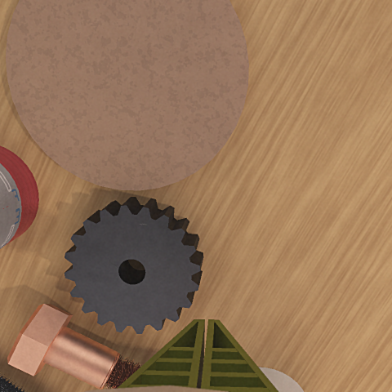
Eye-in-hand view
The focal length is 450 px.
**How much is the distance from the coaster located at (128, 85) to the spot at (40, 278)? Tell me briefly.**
Roughly 0.091 m in a straight line.

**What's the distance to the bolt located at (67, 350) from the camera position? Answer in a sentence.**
It's 0.181 m away.

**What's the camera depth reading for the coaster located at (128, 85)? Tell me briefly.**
Around 0.170 m.

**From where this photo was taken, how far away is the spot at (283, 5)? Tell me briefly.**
Depth: 0.162 m.

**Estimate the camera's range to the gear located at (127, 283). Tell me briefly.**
0.177 m or so.

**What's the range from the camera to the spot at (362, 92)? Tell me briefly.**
0.166 m from the camera.

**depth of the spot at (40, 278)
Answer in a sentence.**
I'd say 0.196 m.

